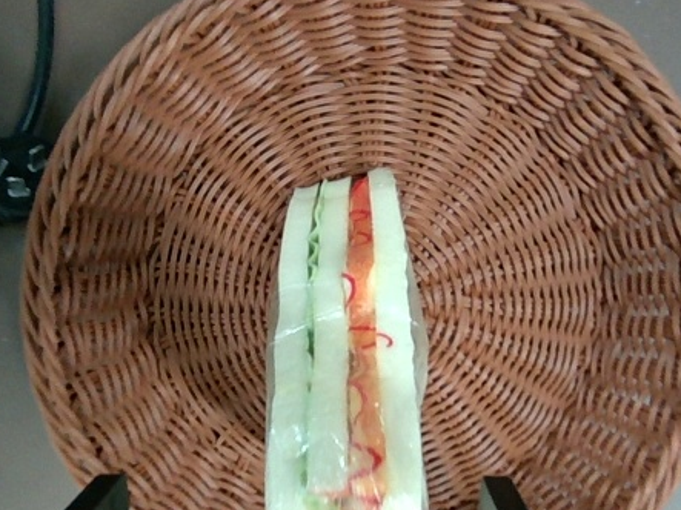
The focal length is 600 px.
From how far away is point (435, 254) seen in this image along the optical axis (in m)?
0.277

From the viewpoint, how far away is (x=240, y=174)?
0.280 meters

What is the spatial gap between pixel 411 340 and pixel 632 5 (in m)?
0.210

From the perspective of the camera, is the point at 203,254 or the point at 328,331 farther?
the point at 203,254

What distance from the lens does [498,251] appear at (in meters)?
0.276

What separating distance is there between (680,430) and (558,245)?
9.5 centimetres

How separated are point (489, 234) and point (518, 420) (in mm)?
92

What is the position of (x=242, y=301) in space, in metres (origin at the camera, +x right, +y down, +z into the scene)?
(-0.046, 0.022, 0.281)

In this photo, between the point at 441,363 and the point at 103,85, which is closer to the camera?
the point at 103,85

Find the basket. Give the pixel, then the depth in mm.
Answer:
[580,226], 280 mm

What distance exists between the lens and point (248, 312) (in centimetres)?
28.0

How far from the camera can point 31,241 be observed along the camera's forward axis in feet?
0.792

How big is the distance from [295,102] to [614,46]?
5.34 inches

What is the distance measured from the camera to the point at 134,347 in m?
0.276

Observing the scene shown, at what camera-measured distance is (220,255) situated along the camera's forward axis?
0.927 feet

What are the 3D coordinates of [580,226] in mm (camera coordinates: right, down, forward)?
(113, -13, 280)

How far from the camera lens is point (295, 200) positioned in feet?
0.857

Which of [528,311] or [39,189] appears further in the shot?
[528,311]
